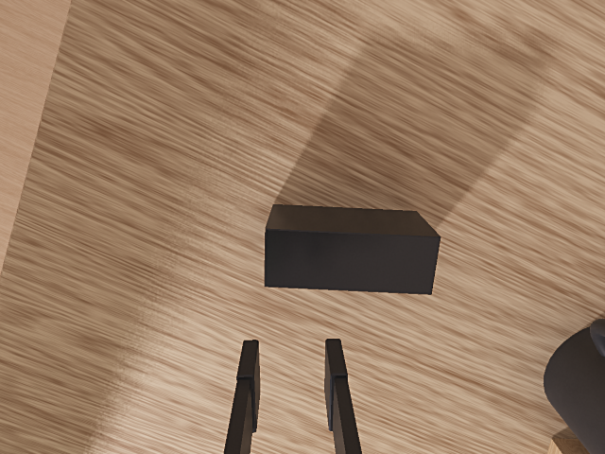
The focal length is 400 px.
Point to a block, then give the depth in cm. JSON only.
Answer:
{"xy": [350, 250], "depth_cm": 20.0}

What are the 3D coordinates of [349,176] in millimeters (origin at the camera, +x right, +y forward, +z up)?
(28, 237, 30)

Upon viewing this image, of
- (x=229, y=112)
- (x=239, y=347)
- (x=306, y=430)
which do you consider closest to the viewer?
(x=229, y=112)

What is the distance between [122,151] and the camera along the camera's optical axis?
0.771ft

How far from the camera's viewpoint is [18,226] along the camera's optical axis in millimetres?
250

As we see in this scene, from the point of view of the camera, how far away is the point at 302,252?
7.90 inches

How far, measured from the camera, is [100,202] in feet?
0.803

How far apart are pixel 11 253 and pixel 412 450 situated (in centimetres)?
31.1

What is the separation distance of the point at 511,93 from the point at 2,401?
0.397 metres

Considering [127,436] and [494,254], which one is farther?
[127,436]

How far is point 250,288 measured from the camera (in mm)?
261

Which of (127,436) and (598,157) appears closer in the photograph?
(598,157)

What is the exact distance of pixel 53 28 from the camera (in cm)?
79.5

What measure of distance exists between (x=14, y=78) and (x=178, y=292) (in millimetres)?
836

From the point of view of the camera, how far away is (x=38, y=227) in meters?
0.250

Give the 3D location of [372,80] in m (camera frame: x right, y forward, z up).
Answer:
(0.039, 0.221, 0.080)

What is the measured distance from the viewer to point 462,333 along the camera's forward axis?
269 mm

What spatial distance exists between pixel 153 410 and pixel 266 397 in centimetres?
8.4
